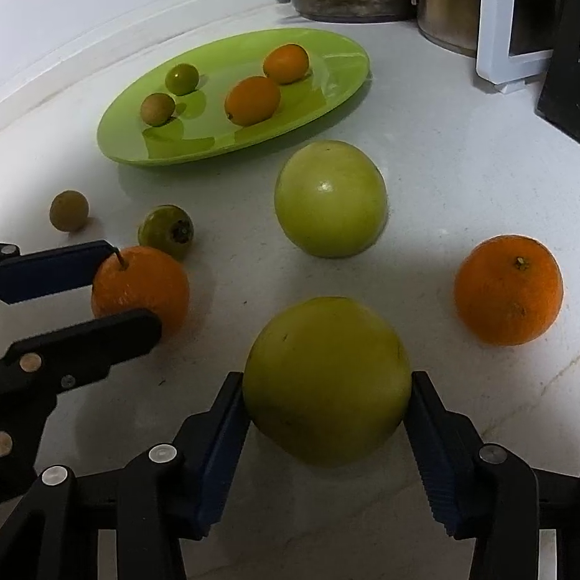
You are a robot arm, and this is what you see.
Camera distance of the large yellow-green fruit at (326, 386)?
Answer:
Roughly 0.094 metres.
Camera distance of the lime-green plate at (201, 130)?
Answer:
Roughly 0.248 metres.
Camera distance of the orange fruit at (509, 285)?
Answer:
Roughly 0.118 metres.
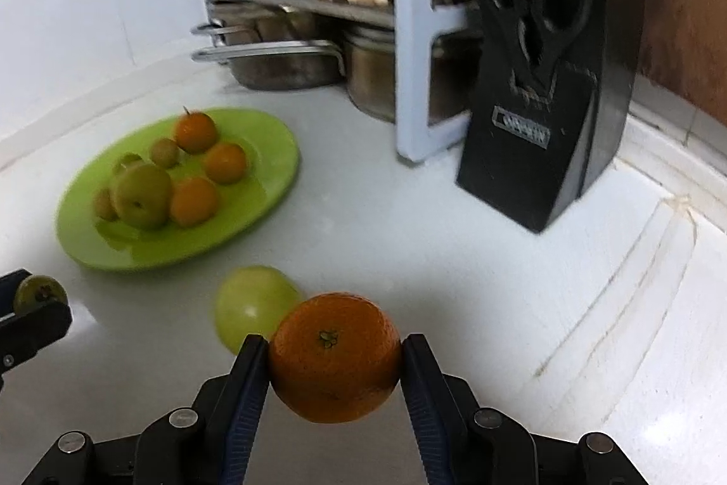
Camera distance of the black knife block at (535, 153)?
Answer:
Roughly 0.224 metres.
Camera distance of the orange at (334, 353)?
Answer:
Roughly 0.104 metres.
Camera distance of the large green apple at (257, 299)?
Answer:
Roughly 0.180 metres.
